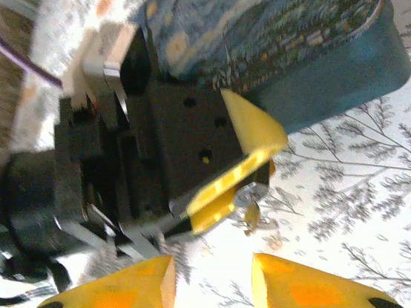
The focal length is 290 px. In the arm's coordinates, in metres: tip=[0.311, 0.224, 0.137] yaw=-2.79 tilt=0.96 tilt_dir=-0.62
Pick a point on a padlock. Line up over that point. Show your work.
Padlock: pixel (249, 194)
Where the gripper would land: (332, 257)
Offset right in the picture: about -0.014 m
Offset up in the picture: about 0.033 m
Picture right, in the arm's axes = (cos(yaw), sin(yaw)) = (cos(-2.79), sin(-2.79)) = (-0.939, -0.344)
Picture up, in the arm's axes = (-sin(yaw), cos(yaw)) = (0.344, -0.939)
Move = offset right * picture right + offset up * picture up = -0.014 * (-0.939, -0.344) + 0.033 * (0.344, -0.939) = (0.024, -0.026) m
Goal = tip + move = (0.311, 0.224) + (0.024, -0.026) = (0.335, 0.198) m
Length of the move = sqrt(0.024^2 + (-0.026)^2) = 0.035 m
Already lined up (within 0.02 m)? 0.035 >= 0.02, so no
